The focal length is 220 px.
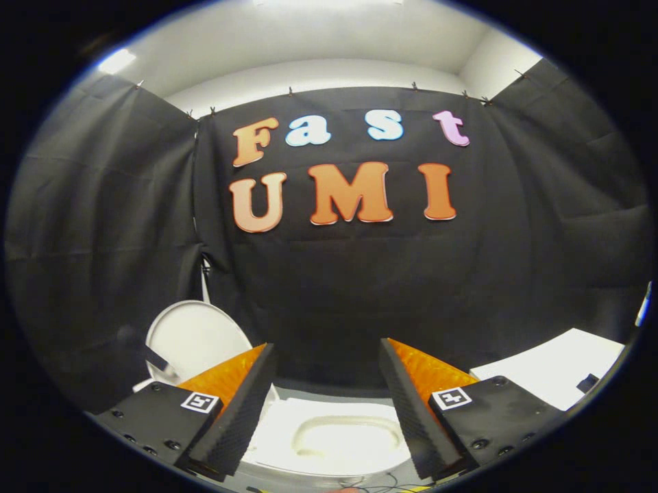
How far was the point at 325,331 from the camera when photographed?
1.172 m

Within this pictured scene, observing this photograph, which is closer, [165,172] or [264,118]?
[165,172]

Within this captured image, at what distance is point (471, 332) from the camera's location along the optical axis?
41.03 inches

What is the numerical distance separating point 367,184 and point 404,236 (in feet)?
1.196

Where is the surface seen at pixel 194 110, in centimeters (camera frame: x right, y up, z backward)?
(-112.1, 132.7, -127.8)

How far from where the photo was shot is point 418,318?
1.093m

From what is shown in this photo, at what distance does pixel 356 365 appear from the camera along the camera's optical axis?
1.143 metres

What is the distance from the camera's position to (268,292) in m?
1.229

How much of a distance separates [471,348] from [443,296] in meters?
0.481

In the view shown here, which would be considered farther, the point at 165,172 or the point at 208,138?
the point at 208,138

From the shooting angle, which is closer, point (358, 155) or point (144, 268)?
point (144, 268)

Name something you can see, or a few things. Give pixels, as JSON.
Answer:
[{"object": "white flat-topped block", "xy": [552, 373]}, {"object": "round white lid", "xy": [196, 337]}, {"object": "white toilet", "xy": [285, 438]}]

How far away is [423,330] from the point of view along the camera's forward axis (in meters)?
1.087

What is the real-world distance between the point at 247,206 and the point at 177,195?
47.2 centimetres

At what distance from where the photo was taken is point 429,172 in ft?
3.590

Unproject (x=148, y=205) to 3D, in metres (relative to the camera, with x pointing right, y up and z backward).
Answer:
(-0.962, 0.268, -0.894)

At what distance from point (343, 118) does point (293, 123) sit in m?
0.314

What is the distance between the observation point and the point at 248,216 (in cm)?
123.3
